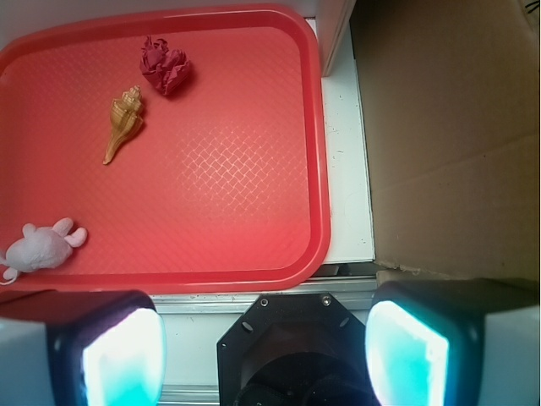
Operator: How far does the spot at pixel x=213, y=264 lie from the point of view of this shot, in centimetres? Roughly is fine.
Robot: 33
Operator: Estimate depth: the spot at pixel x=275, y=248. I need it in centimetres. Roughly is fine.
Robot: 33
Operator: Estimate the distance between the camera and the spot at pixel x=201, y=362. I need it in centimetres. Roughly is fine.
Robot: 31
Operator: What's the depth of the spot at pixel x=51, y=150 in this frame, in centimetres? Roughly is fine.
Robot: 35
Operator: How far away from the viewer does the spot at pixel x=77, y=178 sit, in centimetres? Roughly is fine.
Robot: 34
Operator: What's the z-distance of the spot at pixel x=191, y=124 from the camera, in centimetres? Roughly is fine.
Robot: 35
